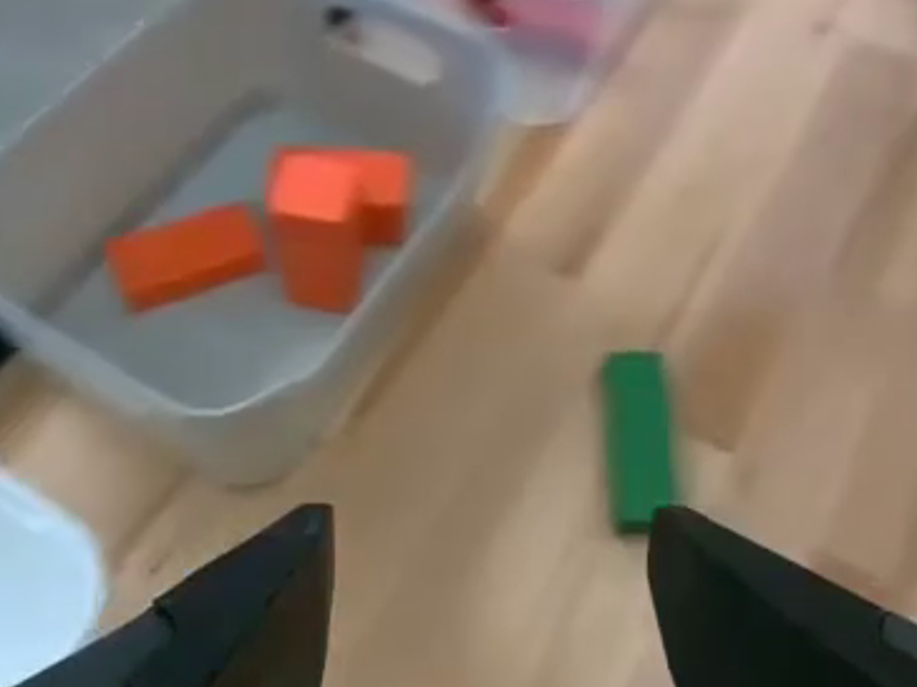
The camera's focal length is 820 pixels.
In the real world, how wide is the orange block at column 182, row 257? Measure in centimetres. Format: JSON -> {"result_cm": 3.3}
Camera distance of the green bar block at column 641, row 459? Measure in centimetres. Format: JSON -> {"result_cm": 31.5}
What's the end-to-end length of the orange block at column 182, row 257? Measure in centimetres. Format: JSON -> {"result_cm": 6.1}
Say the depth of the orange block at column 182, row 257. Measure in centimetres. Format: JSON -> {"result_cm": 34.2}
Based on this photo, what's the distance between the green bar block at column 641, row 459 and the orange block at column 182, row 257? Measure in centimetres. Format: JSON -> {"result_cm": 20.5}
